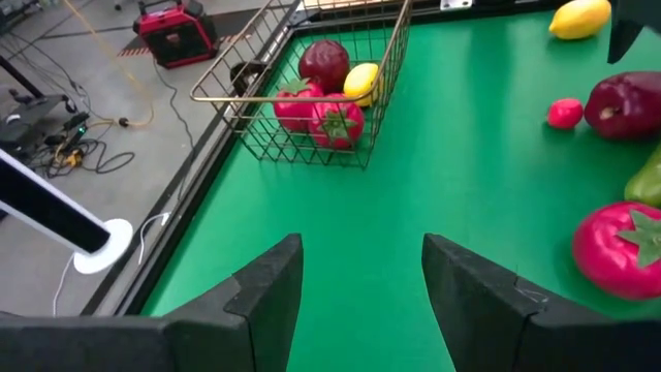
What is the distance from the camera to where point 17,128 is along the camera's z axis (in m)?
2.528

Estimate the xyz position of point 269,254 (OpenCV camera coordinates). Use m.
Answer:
(-0.017, 0.017, 0.088)

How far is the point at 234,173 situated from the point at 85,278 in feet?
5.101

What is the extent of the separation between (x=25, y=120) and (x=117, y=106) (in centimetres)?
71.1

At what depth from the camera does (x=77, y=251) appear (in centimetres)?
155.7

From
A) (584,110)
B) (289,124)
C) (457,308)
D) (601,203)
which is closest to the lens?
(457,308)

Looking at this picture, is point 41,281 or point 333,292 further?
point 41,281

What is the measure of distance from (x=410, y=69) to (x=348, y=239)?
302 millimetres

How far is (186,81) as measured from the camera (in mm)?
2582

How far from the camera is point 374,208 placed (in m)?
0.374

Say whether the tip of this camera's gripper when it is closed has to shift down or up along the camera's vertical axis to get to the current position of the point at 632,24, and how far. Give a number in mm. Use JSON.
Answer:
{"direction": "up", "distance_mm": 160}

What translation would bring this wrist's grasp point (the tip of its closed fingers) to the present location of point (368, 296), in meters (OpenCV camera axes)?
(0.023, 0.081, 0.205)

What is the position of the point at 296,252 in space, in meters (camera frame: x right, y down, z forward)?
(-0.010, 0.017, 0.091)

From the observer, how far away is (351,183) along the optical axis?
403mm

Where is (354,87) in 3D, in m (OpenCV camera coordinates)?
(0.029, -0.139, 0.455)

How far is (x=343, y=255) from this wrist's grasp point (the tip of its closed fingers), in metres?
0.242

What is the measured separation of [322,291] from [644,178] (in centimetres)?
30.3

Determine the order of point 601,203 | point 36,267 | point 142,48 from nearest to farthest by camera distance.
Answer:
point 601,203 < point 36,267 < point 142,48

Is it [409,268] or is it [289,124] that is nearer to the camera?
[409,268]

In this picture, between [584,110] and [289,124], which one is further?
[289,124]

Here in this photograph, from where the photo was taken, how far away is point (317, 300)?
32.4 centimetres

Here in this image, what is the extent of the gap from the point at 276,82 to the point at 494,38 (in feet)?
1.176

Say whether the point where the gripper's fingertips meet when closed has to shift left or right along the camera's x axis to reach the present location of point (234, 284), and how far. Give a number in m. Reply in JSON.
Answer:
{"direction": "left", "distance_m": 0.031}

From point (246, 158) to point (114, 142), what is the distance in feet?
7.548

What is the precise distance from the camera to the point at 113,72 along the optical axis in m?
3.021

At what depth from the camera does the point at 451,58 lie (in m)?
0.507

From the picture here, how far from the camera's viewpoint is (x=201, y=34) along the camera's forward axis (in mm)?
2563
